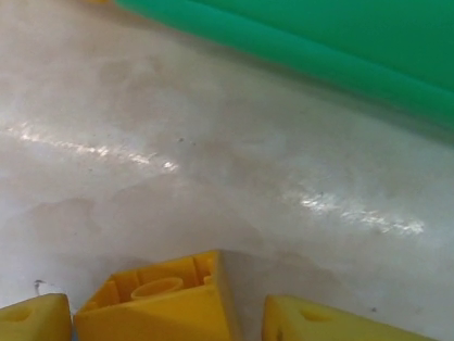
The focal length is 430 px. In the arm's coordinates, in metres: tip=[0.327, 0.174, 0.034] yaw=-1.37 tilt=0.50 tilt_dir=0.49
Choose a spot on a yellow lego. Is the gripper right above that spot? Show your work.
Yellow lego: pixel (159, 333)
Going straight down, the gripper lands at: (168, 315)
Offset right in the image ≈ -0.001 m
Offset up in the image ≈ -0.001 m
Image right, in the arm's axes = (cos(yaw), sin(yaw)) = (cos(-1.37), sin(-1.37)) = (0.199, -0.980)
Image up, in the arm's axes = (-sin(yaw), cos(yaw)) = (0.980, 0.199)
Move = offset right × image right + offset up × image up = -0.001 × (0.199, -0.980) + (-0.001) × (0.980, 0.199) = (-0.001, 0.001) m
New position = tip + move = (0.327, 0.174) + (-0.001, 0.001) = (0.326, 0.175) m
Length of the move = √((-0.001)² + 0.001²) = 0.001 m
Lined up (within 0.02 m)? 0.001 < 0.02, so yes
